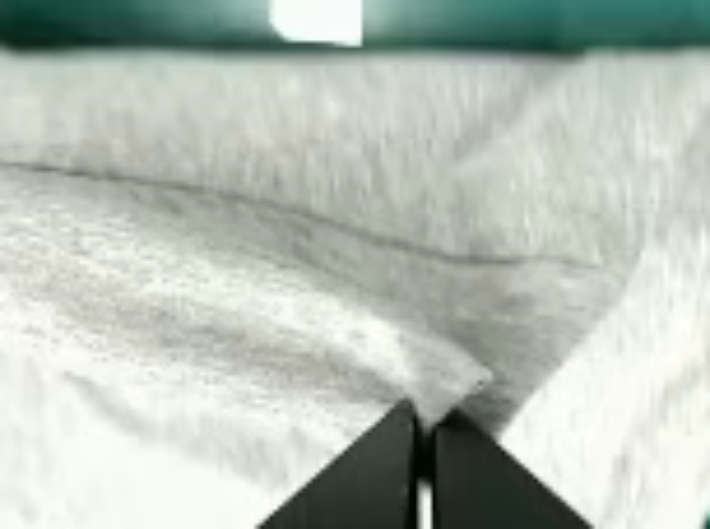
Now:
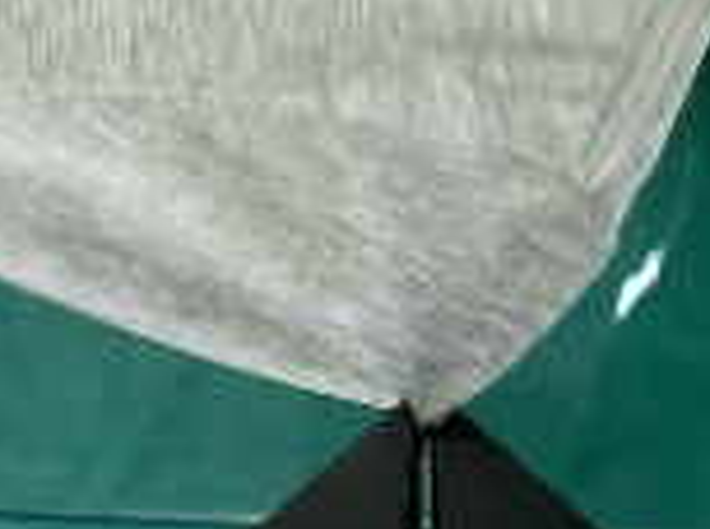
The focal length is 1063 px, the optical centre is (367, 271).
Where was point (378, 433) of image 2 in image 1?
on the gripper
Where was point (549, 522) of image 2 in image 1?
on the gripper
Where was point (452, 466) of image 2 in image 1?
on the gripper
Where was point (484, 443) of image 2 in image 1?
on the gripper
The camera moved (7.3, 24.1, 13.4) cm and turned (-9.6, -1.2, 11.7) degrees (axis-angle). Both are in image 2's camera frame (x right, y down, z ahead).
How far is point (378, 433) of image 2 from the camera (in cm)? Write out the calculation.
In image 1: it moves with the camera, so can't triangulate
Depth by eye ~ 15.1 cm
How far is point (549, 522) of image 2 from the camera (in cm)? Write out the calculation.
In image 1: it moves with the camera, so can't triangulate
Depth by eye ~ 12.0 cm
